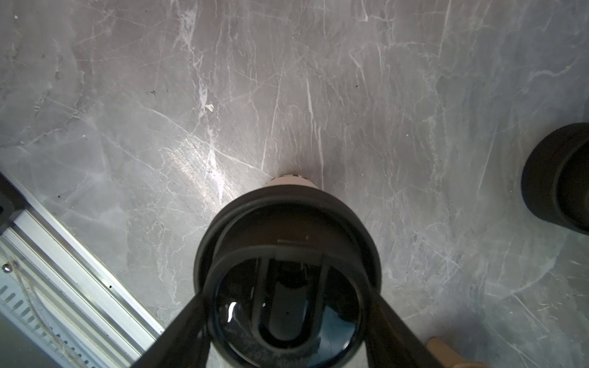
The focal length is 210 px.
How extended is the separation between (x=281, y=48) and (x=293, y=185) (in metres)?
0.141

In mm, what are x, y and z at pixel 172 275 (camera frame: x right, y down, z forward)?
(-124, 100, 225)

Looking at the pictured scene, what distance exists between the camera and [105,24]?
0.181 m

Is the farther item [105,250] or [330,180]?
[105,250]

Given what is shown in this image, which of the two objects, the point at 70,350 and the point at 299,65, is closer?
the point at 299,65

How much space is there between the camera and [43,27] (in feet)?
0.599

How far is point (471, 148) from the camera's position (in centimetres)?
19.2

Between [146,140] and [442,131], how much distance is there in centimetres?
27.8

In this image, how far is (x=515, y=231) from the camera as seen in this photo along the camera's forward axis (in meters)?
0.205

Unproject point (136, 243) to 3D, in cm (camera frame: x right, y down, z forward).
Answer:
(-16.0, 6.5, 21.9)

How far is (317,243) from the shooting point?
0.075 meters

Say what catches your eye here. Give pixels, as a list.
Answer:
- black lid (287,223)

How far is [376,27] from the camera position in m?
0.175

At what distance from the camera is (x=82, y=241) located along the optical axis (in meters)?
0.220

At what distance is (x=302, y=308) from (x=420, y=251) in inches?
7.35

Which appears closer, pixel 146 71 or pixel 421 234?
pixel 146 71

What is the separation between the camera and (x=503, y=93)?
182mm

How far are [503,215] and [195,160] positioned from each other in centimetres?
30.6
